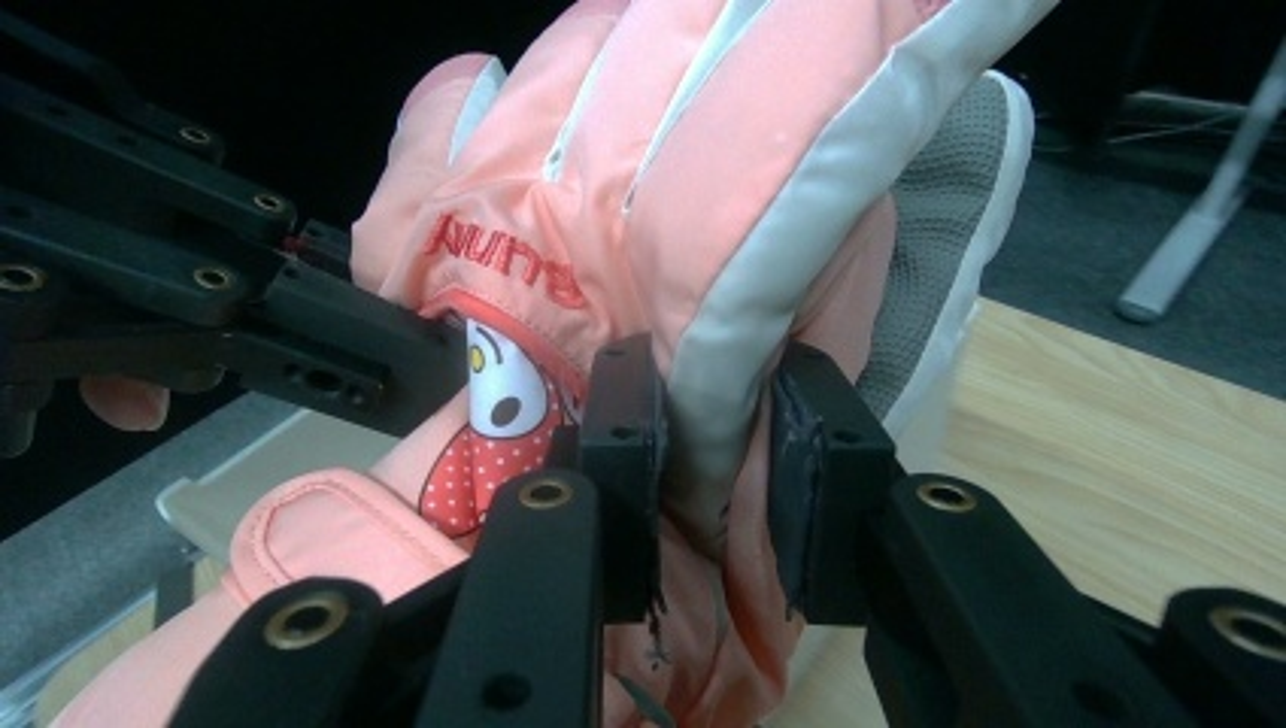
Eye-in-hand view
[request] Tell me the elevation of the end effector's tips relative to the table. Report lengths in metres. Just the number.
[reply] 0.255
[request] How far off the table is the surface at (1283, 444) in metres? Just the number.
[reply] 0.000
